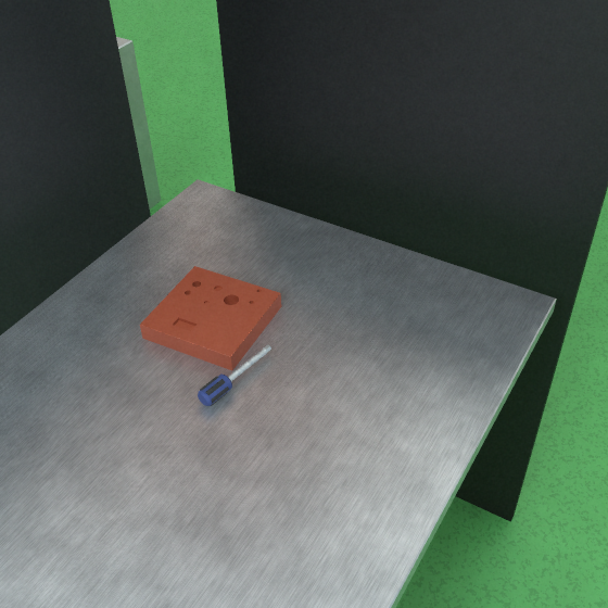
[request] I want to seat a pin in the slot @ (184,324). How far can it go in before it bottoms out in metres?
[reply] 0.005
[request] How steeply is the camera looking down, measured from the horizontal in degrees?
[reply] 42
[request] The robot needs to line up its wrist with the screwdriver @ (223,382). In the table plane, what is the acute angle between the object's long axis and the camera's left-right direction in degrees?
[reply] 48
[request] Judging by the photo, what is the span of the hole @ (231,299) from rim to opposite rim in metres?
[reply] 0.023
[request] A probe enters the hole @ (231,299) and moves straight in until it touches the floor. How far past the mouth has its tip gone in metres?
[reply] 0.013
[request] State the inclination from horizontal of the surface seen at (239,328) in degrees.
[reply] 0
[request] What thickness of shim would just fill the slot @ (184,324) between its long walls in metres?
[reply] 0.017
